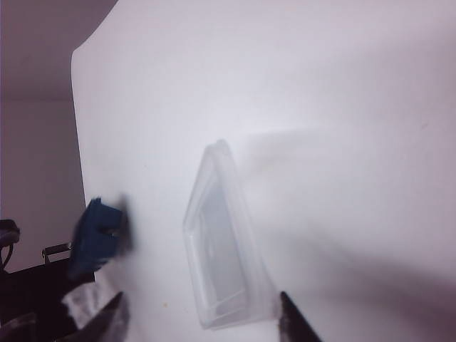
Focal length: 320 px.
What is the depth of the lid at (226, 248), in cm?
18.6
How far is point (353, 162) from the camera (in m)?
0.115
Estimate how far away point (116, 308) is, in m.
0.090
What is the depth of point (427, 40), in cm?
9.1
